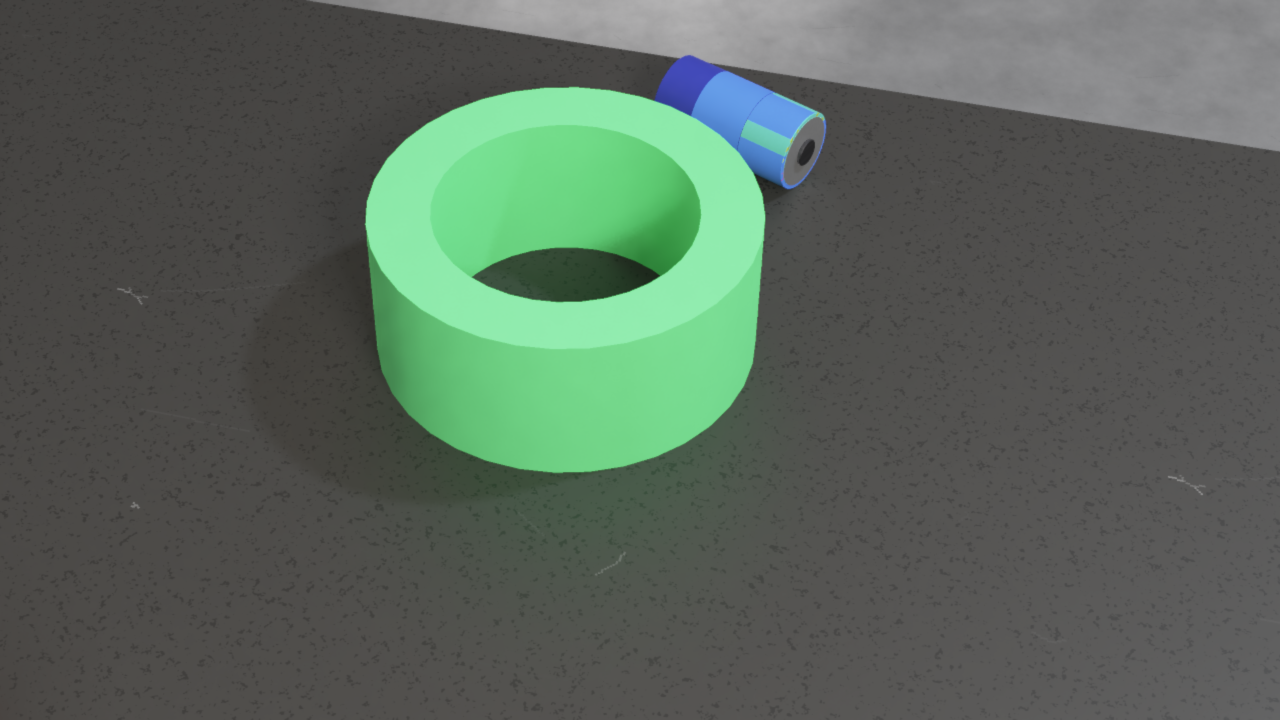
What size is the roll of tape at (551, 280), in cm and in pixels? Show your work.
True span ~ 10.7 cm
Edges: (371, 280), (759, 280)
Span in the image = 759 - 371 = 388 px
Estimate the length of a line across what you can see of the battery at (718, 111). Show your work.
True span ~ 5.5 cm
Edges: (660, 85), (817, 157)
Span in the image = sqrt((817 - 660)**2 + (157 - 85)**2) = 173 px
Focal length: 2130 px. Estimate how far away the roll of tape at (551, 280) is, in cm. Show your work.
Distance from the camera = focal length * true span / span in the image = 2130 * 10.7 / 388 = 58.7 cm
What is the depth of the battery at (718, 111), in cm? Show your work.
Distance from the camera = focal length * true span / span in the image = 2130 * 5.5 / 173 = 67.7 cm
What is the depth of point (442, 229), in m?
0.62
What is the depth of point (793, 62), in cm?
184.7
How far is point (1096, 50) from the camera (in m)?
1.87
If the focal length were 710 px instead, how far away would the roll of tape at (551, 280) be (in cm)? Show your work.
Distance from the camera = focal length * true span / span in the image = 710 * 10.7 / 388 = 19.6 cm
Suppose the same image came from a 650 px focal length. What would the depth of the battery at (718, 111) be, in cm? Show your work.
Distance from the camera = focal length * true span / span in the image = 650 * 5.5 / 173 = 20.7 cm
